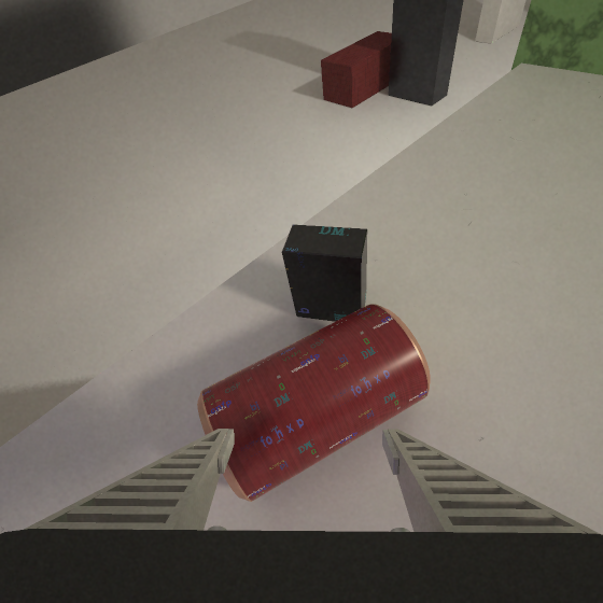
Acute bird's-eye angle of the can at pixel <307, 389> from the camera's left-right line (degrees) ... 27 deg
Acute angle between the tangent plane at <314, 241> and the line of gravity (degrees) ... 90 deg
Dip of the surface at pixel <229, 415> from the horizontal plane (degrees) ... 4 deg
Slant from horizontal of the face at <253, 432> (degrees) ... 27 deg
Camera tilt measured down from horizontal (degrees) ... 50 deg
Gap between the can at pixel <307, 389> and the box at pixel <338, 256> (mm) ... 15 mm
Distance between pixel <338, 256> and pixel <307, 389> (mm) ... 89 mm
